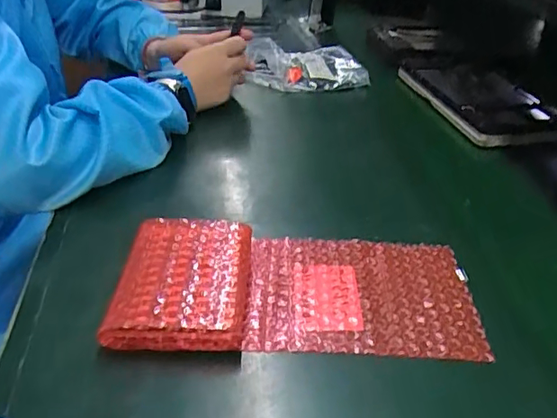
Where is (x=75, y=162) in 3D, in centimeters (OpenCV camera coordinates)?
(-19.6, -4.5, 50.0)

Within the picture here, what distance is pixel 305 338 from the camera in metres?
0.374

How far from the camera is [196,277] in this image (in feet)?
1.289

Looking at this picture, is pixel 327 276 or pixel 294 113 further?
pixel 294 113

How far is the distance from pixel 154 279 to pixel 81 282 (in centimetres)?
7.1

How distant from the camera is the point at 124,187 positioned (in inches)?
21.10

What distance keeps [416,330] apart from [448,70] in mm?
594

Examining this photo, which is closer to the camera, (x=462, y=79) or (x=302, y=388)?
(x=302, y=388)

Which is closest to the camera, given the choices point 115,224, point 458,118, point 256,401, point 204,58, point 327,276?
point 256,401

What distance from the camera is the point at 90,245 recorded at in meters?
0.448

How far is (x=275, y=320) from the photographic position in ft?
1.273

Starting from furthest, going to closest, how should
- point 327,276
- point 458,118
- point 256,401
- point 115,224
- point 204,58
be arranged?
point 458,118, point 204,58, point 115,224, point 327,276, point 256,401

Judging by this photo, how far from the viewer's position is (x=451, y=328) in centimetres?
38.6

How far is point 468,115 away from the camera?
790 millimetres

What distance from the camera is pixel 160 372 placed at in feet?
1.176

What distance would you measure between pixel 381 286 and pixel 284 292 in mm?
80

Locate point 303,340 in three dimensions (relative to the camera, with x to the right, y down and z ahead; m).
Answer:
(0.018, 0.094, 0.372)

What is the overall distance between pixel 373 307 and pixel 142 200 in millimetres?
256

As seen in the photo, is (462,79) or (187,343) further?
(462,79)

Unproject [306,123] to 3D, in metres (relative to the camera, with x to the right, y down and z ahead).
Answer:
(0.045, -0.139, 0.845)

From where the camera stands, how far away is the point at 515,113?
2.549 feet

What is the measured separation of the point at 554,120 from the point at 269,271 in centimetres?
49.1

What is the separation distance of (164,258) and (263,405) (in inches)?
5.61
